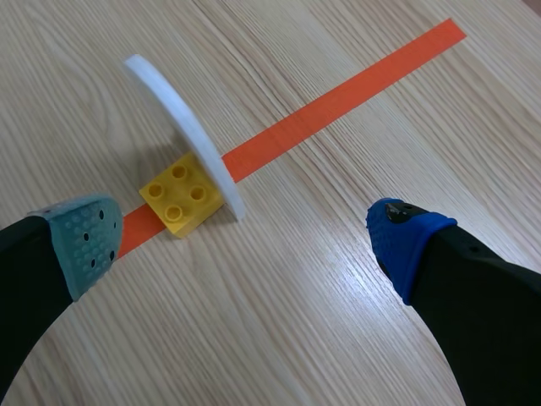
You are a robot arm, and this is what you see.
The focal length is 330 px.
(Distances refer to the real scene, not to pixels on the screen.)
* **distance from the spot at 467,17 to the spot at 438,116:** 10 cm.
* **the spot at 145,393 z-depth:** 17 cm.
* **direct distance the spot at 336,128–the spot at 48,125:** 19 cm.
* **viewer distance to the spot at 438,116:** 23 cm.
